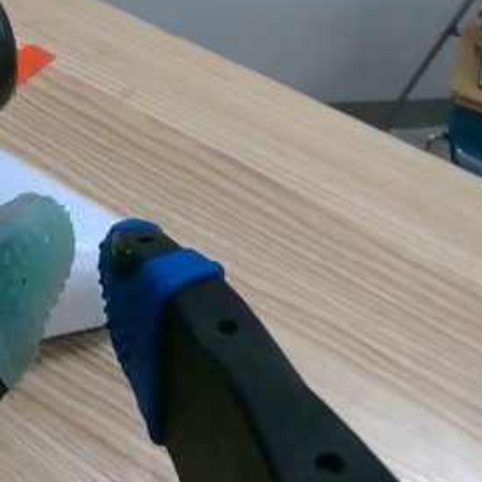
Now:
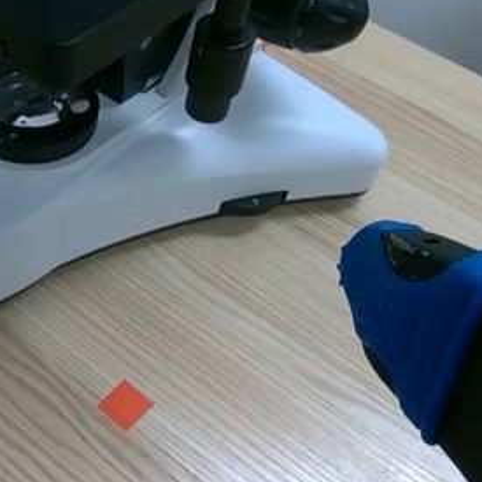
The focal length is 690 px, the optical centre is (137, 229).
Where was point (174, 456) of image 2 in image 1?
out of view
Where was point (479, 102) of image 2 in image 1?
[319, 143]
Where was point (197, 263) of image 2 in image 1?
out of view
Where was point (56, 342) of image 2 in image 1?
out of view
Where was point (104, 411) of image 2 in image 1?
out of view
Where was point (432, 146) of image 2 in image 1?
[246, 221]
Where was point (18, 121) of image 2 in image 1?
out of view
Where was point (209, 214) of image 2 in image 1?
out of view
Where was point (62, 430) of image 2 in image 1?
out of view
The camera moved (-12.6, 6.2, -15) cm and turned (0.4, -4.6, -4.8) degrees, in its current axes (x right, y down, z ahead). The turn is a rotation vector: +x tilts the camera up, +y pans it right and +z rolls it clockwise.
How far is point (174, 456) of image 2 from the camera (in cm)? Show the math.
In image 1: out of view, so can't triangulate
Depth by eye ≈ 31.4 cm
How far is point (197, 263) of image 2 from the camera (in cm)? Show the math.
In image 1: out of view, so can't triangulate
Depth by eye ≈ 38.5 cm
